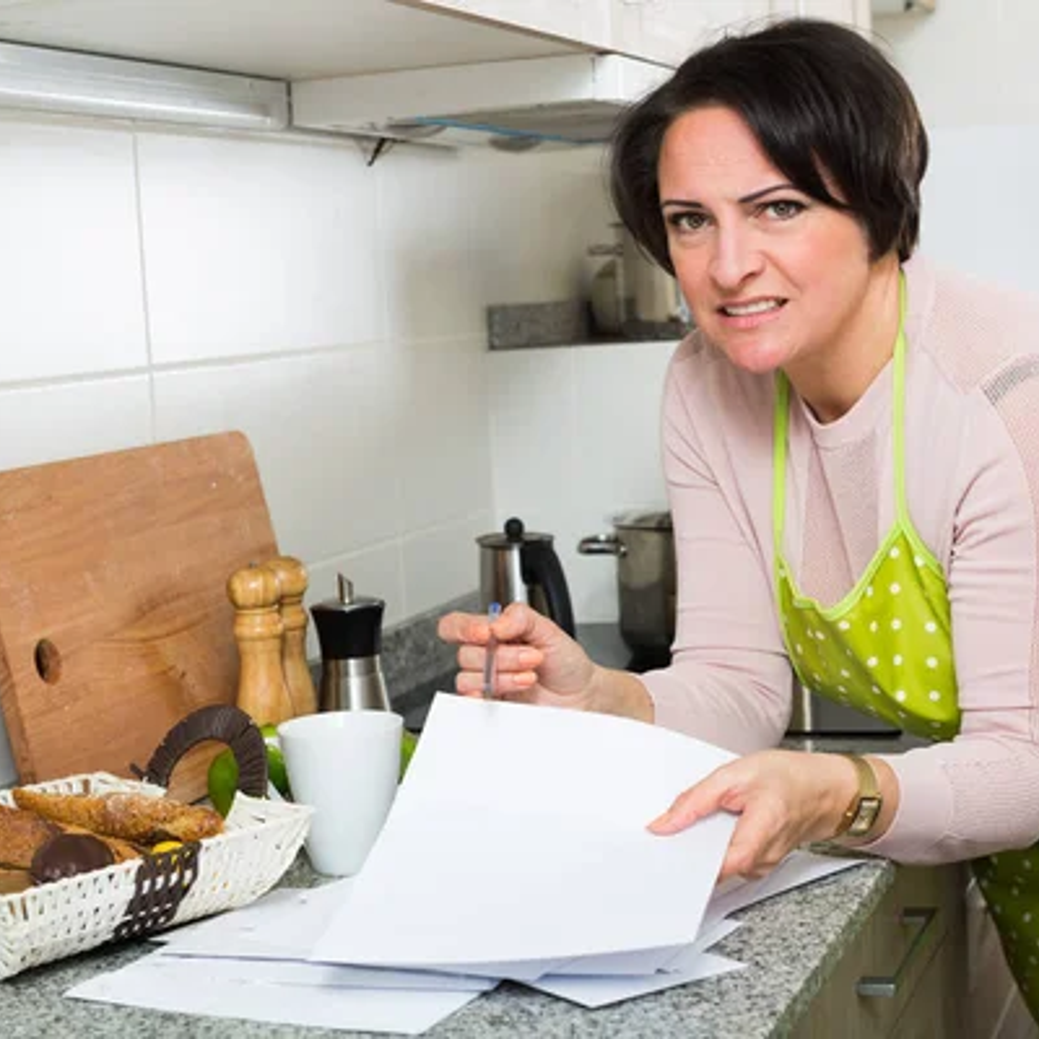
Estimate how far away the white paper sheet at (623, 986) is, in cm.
117.9
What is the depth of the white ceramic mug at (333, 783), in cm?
145.1
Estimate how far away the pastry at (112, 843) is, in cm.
130.2
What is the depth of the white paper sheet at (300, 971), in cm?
121.9
